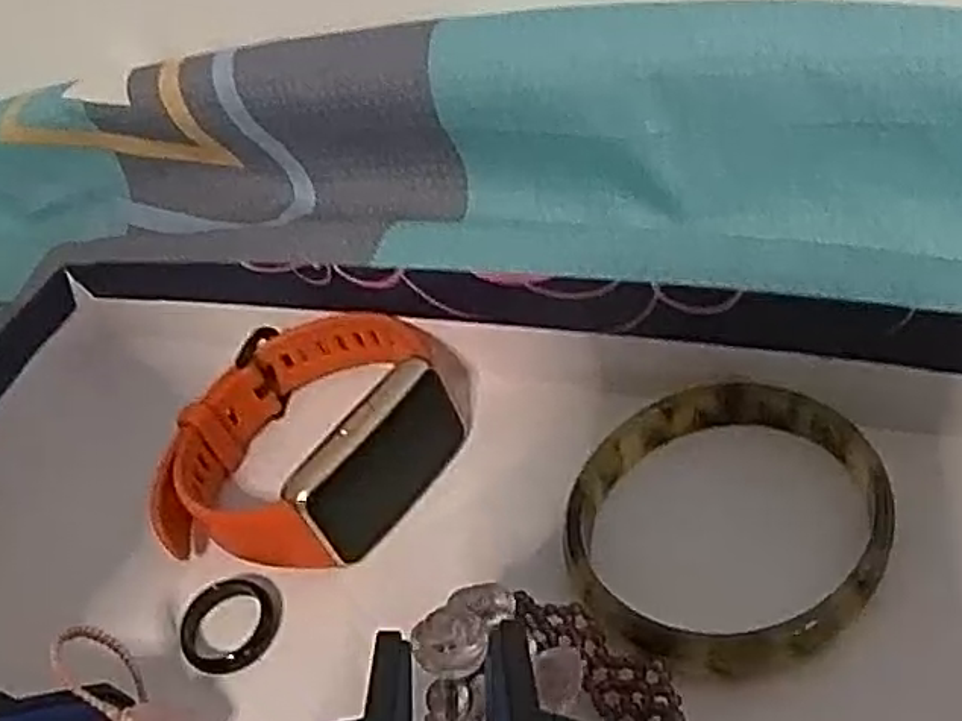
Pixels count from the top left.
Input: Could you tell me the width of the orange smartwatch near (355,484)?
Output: 2.6 in
